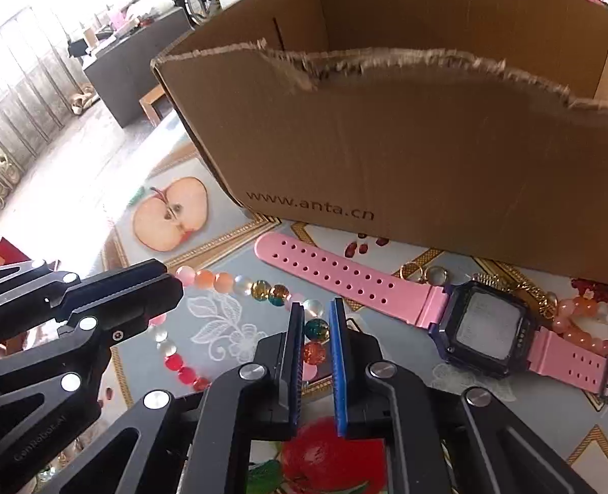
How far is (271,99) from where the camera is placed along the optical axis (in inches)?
4.27

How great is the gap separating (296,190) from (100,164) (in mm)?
1435

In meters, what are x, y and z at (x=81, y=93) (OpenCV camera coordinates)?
(-1.707, -1.145, 1.710)

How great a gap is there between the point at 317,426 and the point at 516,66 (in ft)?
1.142

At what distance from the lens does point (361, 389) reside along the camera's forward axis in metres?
0.074

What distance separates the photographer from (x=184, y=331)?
171 millimetres

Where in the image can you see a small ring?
(434,276)

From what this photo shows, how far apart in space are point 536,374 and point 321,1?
0.346 m

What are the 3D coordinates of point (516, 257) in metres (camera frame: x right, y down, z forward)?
(0.116, 0.007, 0.141)

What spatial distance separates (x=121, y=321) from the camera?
4.60 inches

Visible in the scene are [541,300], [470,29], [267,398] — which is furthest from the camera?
[470,29]

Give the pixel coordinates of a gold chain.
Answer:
(527, 288)

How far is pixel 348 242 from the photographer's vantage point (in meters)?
0.179

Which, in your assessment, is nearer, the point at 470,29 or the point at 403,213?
the point at 403,213

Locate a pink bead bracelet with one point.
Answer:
(593,318)

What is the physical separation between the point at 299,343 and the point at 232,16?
166 millimetres

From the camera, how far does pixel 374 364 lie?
0.078m

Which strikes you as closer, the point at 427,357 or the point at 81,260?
the point at 427,357

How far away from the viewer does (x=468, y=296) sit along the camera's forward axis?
0.428 ft

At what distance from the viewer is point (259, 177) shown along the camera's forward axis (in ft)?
0.531

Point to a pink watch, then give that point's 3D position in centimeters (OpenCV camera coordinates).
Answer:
(485, 324), at (8.3, 3.6, 12.3)
